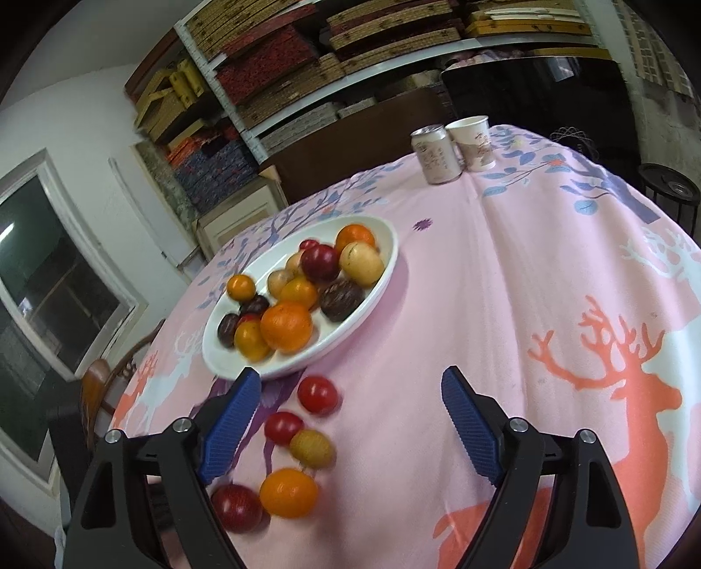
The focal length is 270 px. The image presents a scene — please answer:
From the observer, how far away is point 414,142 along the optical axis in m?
0.36

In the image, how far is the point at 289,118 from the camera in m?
1.07

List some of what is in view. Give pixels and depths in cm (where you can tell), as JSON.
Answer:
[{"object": "drink can", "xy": [436, 154], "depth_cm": 35.6}, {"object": "wooden chair", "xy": [101, 385]}, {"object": "paper cup", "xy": [474, 141], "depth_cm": 33.1}]

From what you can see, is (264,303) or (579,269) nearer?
(579,269)

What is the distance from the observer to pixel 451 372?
0.10 m

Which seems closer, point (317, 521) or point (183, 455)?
point (183, 455)

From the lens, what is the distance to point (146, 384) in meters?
0.34

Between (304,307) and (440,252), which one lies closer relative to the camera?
(304,307)

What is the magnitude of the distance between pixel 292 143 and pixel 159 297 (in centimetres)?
105.5

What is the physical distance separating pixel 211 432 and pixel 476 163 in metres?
0.46

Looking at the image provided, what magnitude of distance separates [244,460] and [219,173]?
1.55 m

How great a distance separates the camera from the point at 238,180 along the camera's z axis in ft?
4.29

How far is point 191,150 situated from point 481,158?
62.09 inches

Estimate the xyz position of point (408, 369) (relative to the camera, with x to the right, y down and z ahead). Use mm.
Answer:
(40, 51, 187)

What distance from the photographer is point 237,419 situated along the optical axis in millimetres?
85

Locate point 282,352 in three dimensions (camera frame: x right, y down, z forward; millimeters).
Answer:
(-62, 48, 232)

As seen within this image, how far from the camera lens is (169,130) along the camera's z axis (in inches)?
42.97

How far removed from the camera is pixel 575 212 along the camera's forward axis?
18.8cm
